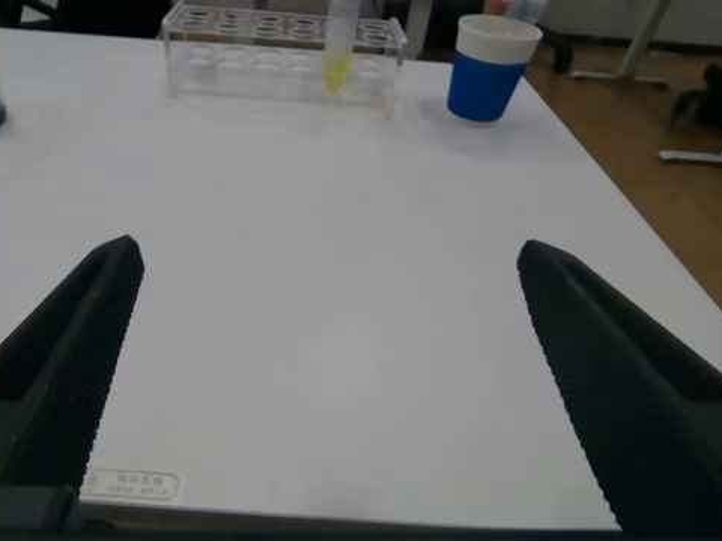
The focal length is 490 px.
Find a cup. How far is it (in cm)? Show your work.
Position in the image: (497, 42)
Edge pixels: (454, 63), (523, 73)
Size in pixels = sqrt((523 - 454)^2 + (73 - 63)^2) = 70 px
Actual size: about 6.4 cm
Distance = focal length * actual size / size in pixels = 490 * 6.4 / 70 = 44.8 cm
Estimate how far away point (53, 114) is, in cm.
46.7
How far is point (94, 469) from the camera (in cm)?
22.2
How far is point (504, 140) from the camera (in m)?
0.483
